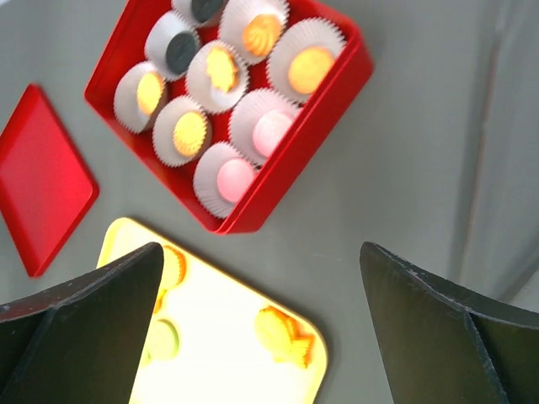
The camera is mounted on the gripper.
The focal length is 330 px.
If the round orange cookie at (312,65) and the red plastic lid swapped places, on which side of the round orange cookie at (312,65) would the red plastic lid then be in the image, right or left?

Right

To line the red plastic lid up horizontally with the round orange cookie at (312,65) in the image, which way should it not slide, right or left?

Left

If a grayscale depth render shows close things white and distant things black, which would be blacker, the red plastic lid or the fish-shaped orange cookie at (275,328)?

The red plastic lid

Would it be correct to say the round orange cookie at (312,65) sits farther from the lens than the red plastic lid?

No

